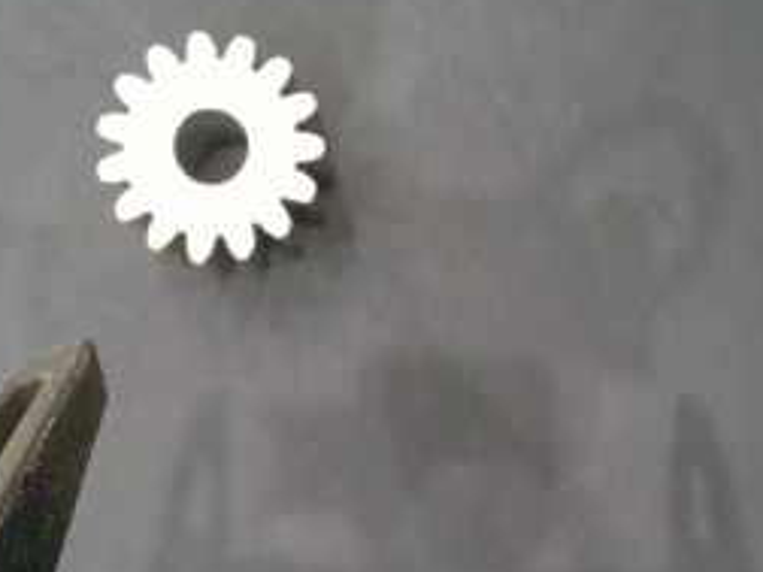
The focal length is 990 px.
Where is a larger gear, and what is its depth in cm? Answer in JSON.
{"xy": [219, 152], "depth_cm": 19.9}
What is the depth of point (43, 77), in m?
0.21
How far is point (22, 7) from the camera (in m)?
0.21
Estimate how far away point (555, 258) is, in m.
0.21
